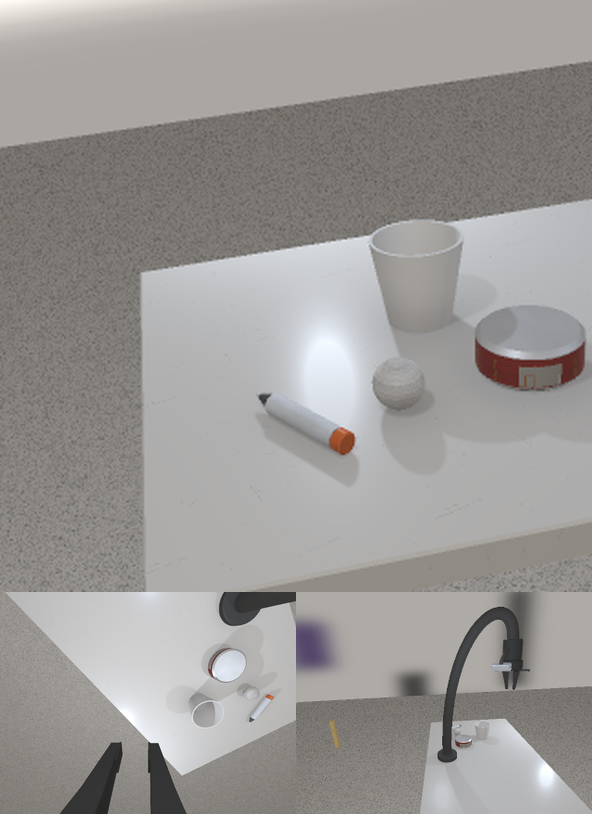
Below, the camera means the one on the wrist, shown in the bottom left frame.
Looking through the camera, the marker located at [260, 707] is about 42.1 cm away.
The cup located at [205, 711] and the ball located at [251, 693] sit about 12.5 cm from each other.
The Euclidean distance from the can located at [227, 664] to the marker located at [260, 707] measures 19.5 cm.
